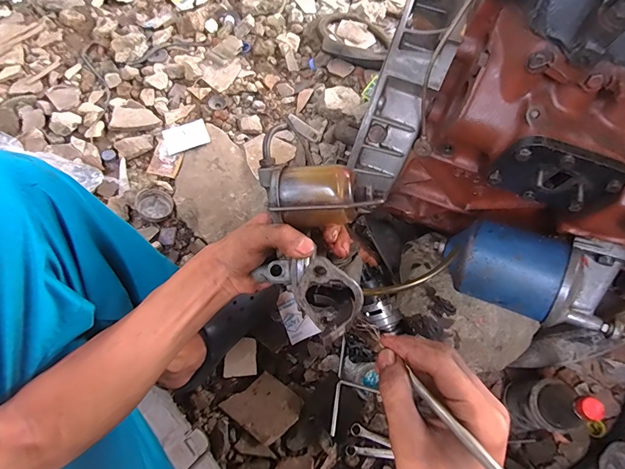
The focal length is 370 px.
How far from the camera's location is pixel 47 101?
35.86 inches

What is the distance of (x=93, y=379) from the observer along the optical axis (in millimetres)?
327

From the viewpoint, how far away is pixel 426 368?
0.242 meters

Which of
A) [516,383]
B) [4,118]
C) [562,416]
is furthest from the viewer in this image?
[4,118]

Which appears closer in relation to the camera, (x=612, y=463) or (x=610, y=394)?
(x=612, y=463)

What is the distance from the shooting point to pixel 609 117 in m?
0.369

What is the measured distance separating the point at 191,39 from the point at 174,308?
0.907 m

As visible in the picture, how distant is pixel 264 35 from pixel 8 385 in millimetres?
975

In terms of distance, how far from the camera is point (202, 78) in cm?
95.8

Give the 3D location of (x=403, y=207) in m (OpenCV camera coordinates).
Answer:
(0.151, -0.044, 0.608)

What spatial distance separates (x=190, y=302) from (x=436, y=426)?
0.234 meters

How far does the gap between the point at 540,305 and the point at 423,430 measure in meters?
0.307

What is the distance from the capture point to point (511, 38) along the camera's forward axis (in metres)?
0.354

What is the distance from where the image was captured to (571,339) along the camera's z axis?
24.21 inches

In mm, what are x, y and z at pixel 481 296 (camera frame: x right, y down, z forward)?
(226, 83, 488)

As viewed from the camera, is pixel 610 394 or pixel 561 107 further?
pixel 610 394

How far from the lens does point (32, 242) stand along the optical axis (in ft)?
0.995

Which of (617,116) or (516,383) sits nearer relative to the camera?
(617,116)

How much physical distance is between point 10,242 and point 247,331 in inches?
17.96

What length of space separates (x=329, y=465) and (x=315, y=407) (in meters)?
0.101

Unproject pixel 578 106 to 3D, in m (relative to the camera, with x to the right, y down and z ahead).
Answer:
(0.266, -0.128, 0.366)

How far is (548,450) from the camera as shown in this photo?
0.647m

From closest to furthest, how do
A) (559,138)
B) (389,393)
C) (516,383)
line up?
(389,393) < (559,138) < (516,383)
